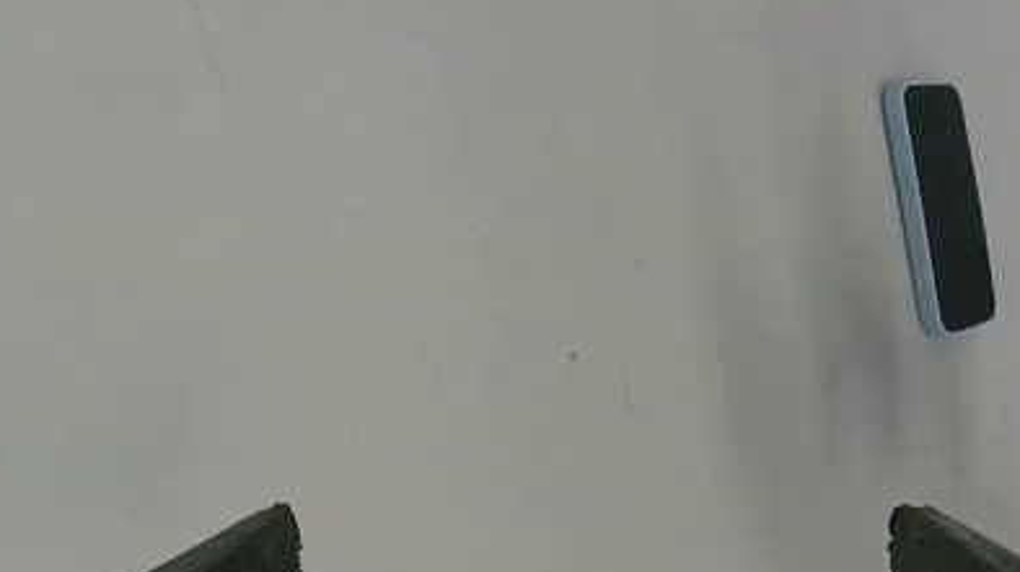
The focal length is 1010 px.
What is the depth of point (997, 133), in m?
0.674
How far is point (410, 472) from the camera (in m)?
0.351
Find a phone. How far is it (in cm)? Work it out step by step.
Pixel: (935, 177)
Edge pixels: (918, 81), (962, 331)
Size in pixels = √((962 − 918)² + (331 − 81)²) = 254 px
True size ≈ 14.9 cm
Distance from the camera = focal length × true size / size in pixels = 1010 × 14.9 / 254 = 59.2 cm
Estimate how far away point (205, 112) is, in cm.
31.1
